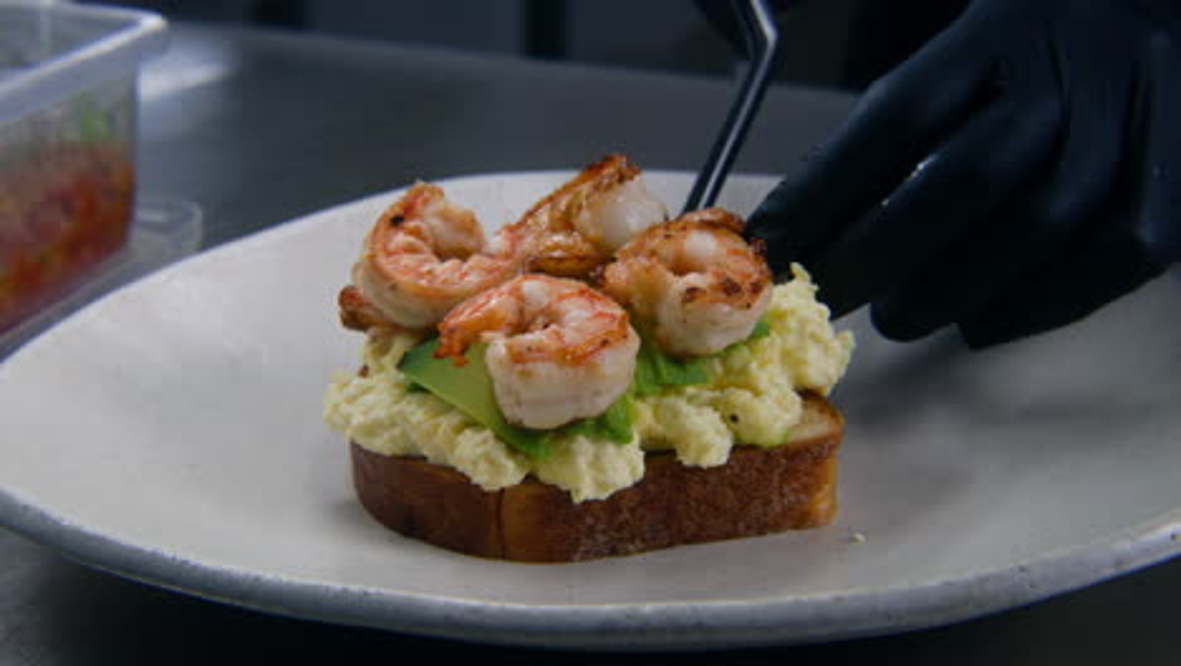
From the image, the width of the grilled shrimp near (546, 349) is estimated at 4.4 cm.
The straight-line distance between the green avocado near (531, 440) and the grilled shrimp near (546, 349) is 2.2 cm.
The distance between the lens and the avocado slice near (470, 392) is 47.4 cm.
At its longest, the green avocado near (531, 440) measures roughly 8.5 cm.
